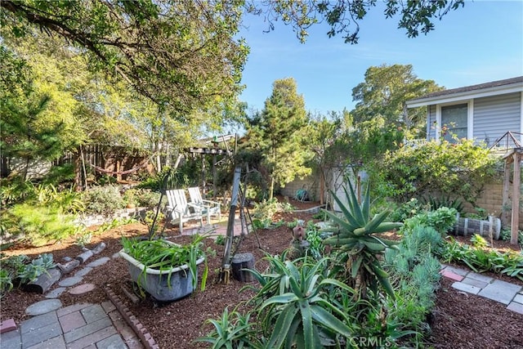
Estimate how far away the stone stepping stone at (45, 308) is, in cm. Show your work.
Edges: (25, 313), (60, 301)
Physical span ≈ 36.7 cm
Span in the image = √((60 − 25)² + (313 − 301)²) = 37 px
Focal length ≈ 240 px
Depth = focal length × physical span / span in the image = 240 × 36.7 / 37 = 238.1 cm
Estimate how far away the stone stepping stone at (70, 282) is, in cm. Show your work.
Edges: (58, 284), (82, 279)
Physical span ≈ 29.8 cm
Span in the image = √((82 − 58)² + (284 − 279)²) = 25 px
Depth = focal length × physical span / span in the image = 240 × 29.8 / 25 = 286.1 cm
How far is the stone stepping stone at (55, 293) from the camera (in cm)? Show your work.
Edges: (46, 298), (64, 287)
Physical span ≈ 23.2 cm
Span in the image = √((64 − 46)² + (298 − 287)²) = 21 px
Depth = focal length × physical span / span in the image = 240 × 23.2 / 21 = 265.1 cm
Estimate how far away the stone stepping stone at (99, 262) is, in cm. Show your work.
Edges: (86, 266), (109, 257)
Physical span ≈ 35.2 cm
Span in the image = √((109 − 86)² + (266 − 257)²) = 25 px
Depth = focal length × physical span / span in the image = 240 × 35.2 / 25 = 337.9 cm
